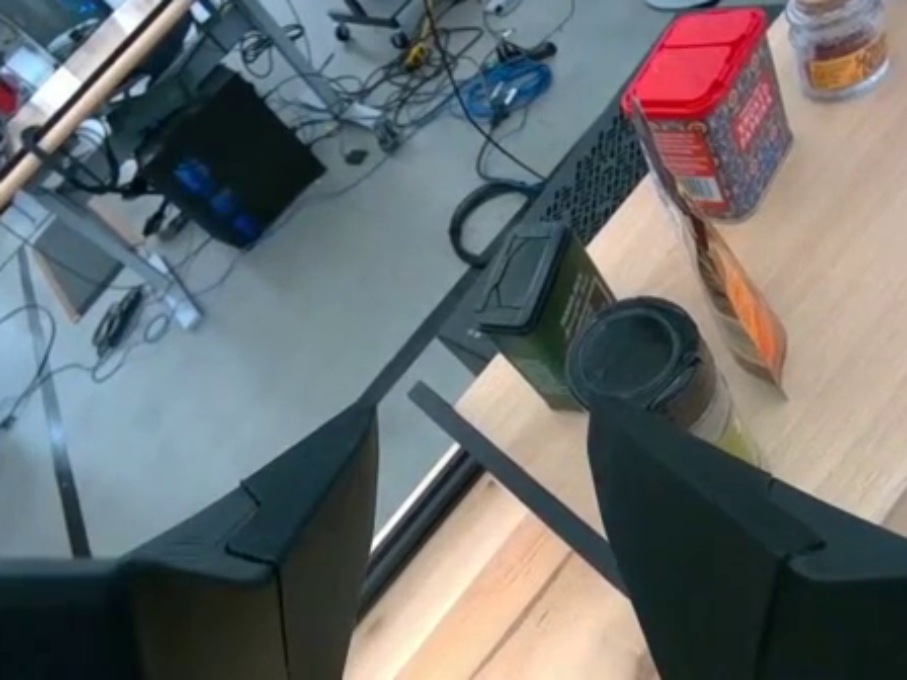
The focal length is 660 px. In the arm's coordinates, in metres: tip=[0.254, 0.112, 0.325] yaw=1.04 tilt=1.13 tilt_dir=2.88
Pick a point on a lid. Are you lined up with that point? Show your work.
Lid: at (525, 268)
Where the gripper would land if lowered straight down: (717, 674)
Offset right in the picture ≈ -0.025 m
Offset up in the picture ≈ 0.149 m
Picture right, in the arm's axes = (cos(yaw), sin(yaw)) = (cos(1.04), sin(1.04)) = (0.506, 0.862)
Picture up, in the arm's axes = (-sin(yaw), cos(yaw)) = (-0.862, 0.506)
Move = offset right × picture right + offset up × picture up = -0.025 × (0.506, 0.862) + 0.149 × (-0.862, 0.506) = (-0.141, 0.054) m
Target = tip + move = (0.254, 0.112) + (-0.141, 0.054) = (0.113, 0.166) m
Distance to move = √((-0.141)² + 0.054²) = 0.151 m
Lined up (within 0.02 m)? 0.151 ≥ 0.02, so no
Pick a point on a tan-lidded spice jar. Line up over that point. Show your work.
Tan-lidded spice jar: at (835, 13)
Where the gripper would land if lowered straight down: (717, 674)
Offset right in the picture ≈ 0.139 m
Offset up in the picture ≈ 0.260 m
Picture right, in the arm's axes = (cos(yaw), sin(yaw)) = (cos(1.04), sin(1.04)) = (0.506, 0.862)
Picture up, in the arm's axes = (-sin(yaw), cos(yaw)) = (-0.862, 0.506)
Move = offset right × picture right + offset up × picture up = 0.139 × (0.506, 0.862) + 0.260 × (-0.862, 0.506) = (-0.154, 0.251) m
Target = tip + move = (0.254, 0.112) + (-0.154, 0.251) = (0.100, 0.363) m
Distance to move = √((-0.154)² + 0.251²) = 0.294 m
Lined up before the move (within 0.02 m)? 0.294 ≥ 0.02, so no
